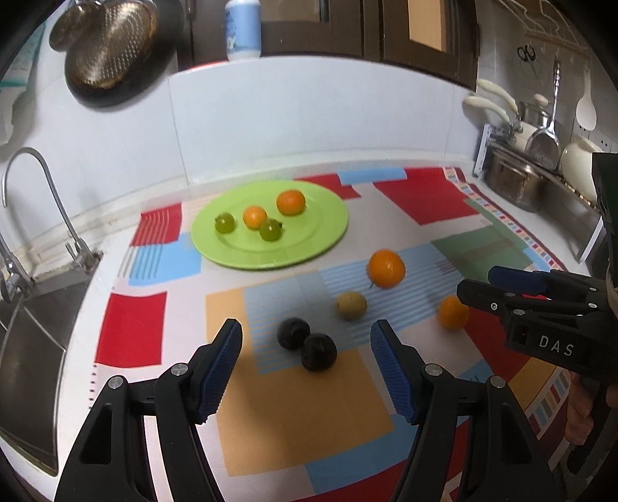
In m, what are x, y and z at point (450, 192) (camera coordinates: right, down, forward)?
(0.310, -0.151, 0.428)

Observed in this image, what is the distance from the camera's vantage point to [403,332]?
0.202m

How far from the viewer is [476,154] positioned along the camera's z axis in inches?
20.05

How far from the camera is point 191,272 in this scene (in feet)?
0.884

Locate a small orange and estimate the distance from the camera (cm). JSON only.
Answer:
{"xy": [453, 312], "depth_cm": 18.7}

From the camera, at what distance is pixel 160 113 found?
0.908 ft

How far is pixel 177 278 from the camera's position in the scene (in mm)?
262

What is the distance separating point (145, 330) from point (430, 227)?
405 mm

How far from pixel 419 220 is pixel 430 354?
0.758 ft

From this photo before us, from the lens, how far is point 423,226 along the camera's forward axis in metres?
0.331

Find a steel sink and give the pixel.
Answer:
(31, 348)

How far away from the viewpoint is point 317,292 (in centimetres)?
24.2

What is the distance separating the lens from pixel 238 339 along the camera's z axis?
0.110 meters

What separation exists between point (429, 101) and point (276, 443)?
0.620 metres

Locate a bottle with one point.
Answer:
(244, 27)

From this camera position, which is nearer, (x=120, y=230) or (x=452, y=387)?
(x=452, y=387)

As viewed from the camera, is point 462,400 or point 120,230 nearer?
point 462,400

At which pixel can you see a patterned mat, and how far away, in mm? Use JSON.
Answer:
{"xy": [301, 416], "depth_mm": 151}

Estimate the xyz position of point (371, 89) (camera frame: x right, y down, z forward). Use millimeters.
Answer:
(124, -326, 350)

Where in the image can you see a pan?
(112, 51)

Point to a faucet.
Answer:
[58,207]

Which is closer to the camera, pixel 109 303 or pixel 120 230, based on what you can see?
pixel 109 303

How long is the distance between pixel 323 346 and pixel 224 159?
35.3 centimetres
